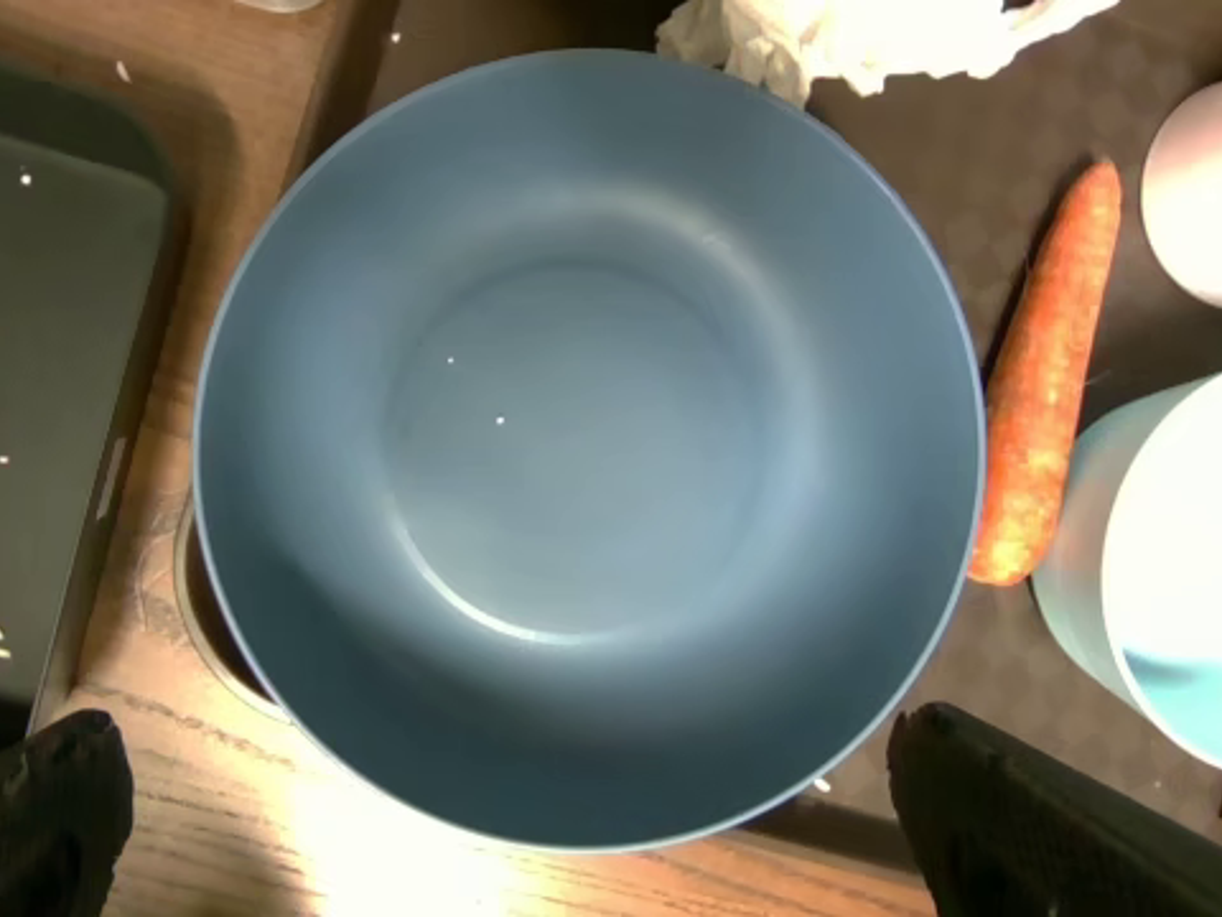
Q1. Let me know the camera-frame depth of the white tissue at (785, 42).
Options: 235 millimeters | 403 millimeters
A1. 235 millimeters

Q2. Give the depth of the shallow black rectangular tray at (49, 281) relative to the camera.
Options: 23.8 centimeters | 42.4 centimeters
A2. 23.8 centimeters

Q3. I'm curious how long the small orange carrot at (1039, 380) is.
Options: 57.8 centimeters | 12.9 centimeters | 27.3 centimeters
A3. 12.9 centimeters

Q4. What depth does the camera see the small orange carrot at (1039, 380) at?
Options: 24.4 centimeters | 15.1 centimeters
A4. 24.4 centimeters

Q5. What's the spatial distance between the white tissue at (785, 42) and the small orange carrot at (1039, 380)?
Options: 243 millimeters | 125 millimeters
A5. 125 millimeters

